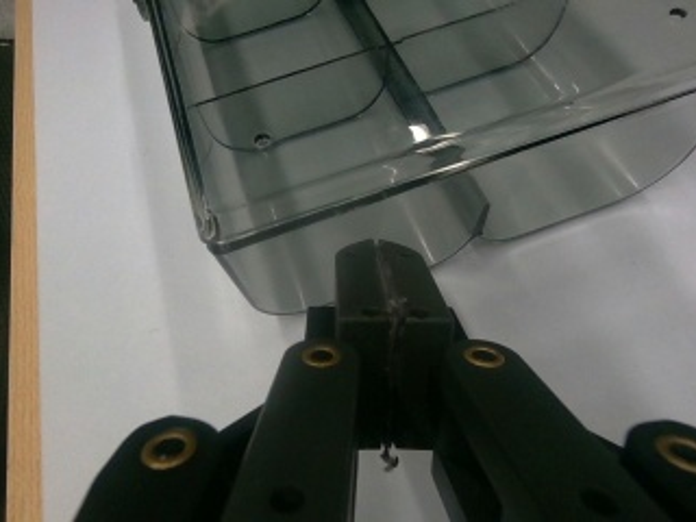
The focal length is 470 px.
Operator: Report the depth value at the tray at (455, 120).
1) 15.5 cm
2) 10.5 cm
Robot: 1) 15.5 cm
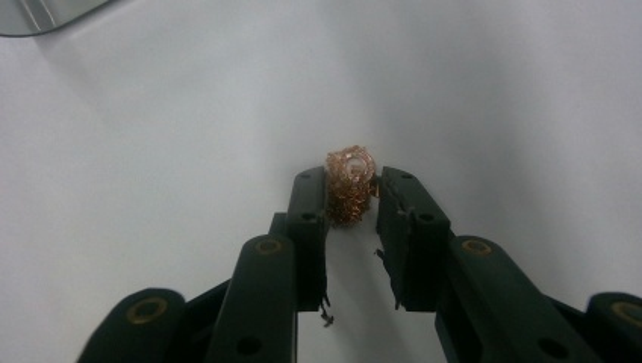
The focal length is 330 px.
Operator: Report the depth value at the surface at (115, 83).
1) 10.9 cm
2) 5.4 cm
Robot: 1) 10.9 cm
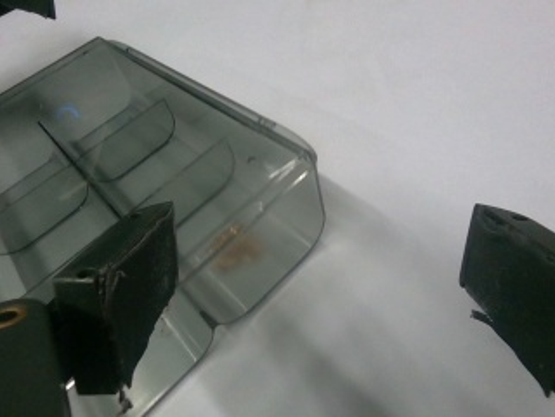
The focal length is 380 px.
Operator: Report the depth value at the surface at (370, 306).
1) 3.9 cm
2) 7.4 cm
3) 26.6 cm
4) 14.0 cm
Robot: 4) 14.0 cm
